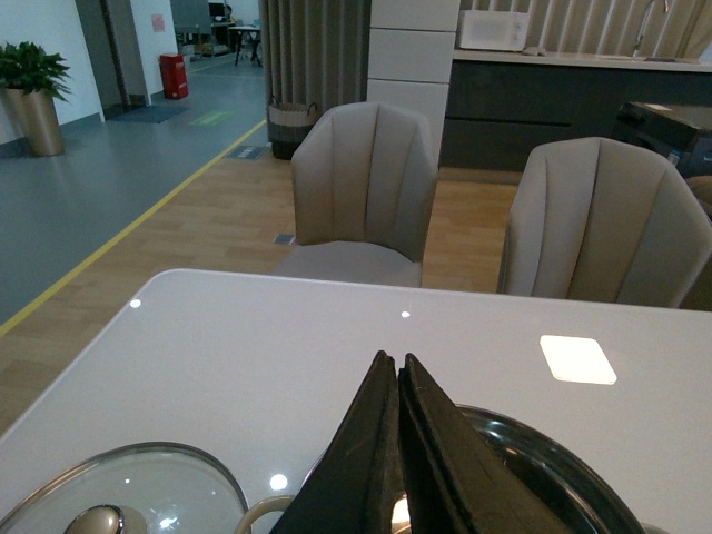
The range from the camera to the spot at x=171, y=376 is 59.0 centimetres.
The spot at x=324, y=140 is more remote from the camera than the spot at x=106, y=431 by 83.3 centimetres.
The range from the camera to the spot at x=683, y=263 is 101.2 centimetres.
